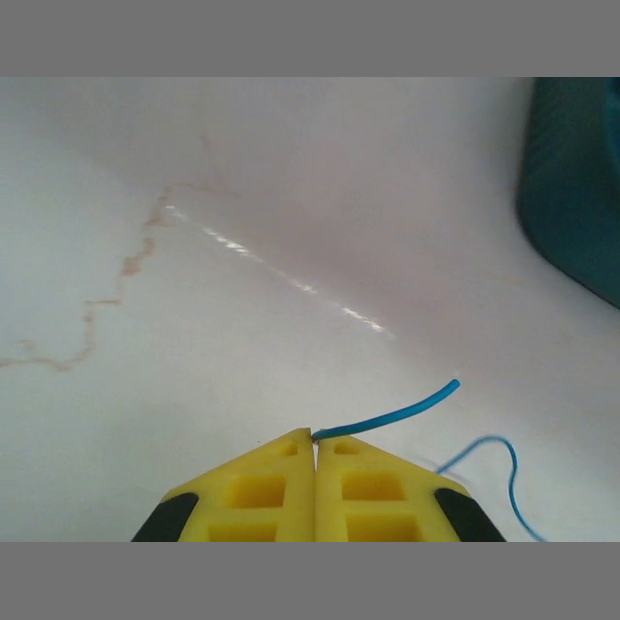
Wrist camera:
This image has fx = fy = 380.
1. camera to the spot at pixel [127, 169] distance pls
0.158 m
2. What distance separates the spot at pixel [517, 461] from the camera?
0.190 m
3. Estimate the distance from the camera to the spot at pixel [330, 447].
0.081 m
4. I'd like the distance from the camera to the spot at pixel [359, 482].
0.072 m
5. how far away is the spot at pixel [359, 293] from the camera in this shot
0.184 m
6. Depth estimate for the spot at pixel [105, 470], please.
0.126 m
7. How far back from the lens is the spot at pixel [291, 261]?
0.175 m
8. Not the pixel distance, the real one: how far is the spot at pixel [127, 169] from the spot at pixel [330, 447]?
0.142 m
